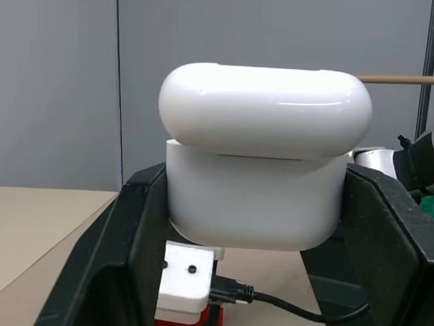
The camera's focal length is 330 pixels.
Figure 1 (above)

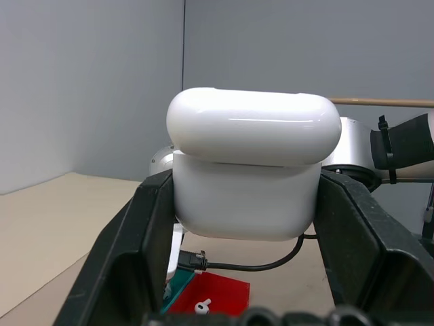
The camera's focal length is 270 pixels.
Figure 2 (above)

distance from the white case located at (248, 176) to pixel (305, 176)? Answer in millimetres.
It comes to 18 mm.
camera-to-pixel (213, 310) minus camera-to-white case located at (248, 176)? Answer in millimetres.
Looks like 217 mm.
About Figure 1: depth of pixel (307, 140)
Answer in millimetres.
About 73 mm.
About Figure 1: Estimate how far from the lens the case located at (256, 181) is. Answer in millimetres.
Approximately 86 mm.
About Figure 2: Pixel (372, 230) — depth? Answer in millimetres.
It's about 61 mm away.
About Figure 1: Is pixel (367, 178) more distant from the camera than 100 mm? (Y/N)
N.
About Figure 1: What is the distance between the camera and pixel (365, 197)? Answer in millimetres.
78 mm from the camera.
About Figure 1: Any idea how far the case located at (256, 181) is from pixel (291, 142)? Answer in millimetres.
Straight line: 16 mm.
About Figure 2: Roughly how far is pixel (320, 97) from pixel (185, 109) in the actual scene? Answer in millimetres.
Best guess: 39 mm.
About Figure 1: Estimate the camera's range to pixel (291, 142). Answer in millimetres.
About 74 mm from the camera.
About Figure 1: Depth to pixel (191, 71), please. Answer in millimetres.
Depth: 76 mm.
